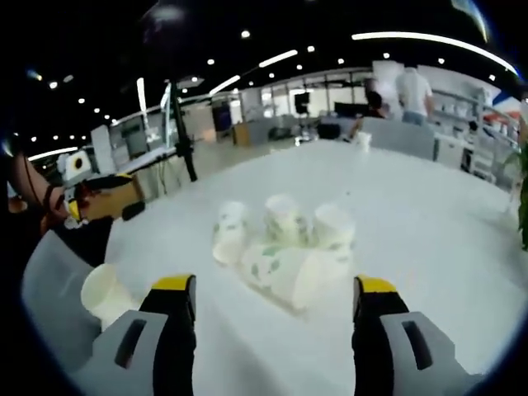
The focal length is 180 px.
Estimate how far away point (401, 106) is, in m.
1.479
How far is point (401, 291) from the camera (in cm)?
15.9
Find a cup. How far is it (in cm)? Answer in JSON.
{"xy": [232, 233], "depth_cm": 24.0}
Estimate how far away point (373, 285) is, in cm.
7.8
